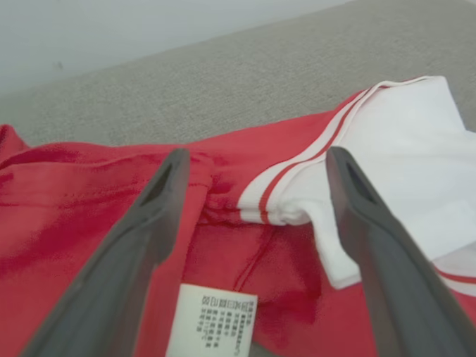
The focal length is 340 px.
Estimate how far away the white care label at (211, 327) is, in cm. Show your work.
Physical size ≈ 3.1 cm
Opposite edges: (173, 321), (251, 334)
Size in pixels = √((251 - 173)² + (334 - 321)²) = 79 px
Distance from the camera = focal length · physical size / size in pixels = 340 · 3.1 / 79 = 13.3 cm
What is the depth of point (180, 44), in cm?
54.6
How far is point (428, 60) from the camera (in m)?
0.311
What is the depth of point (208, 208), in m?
0.151
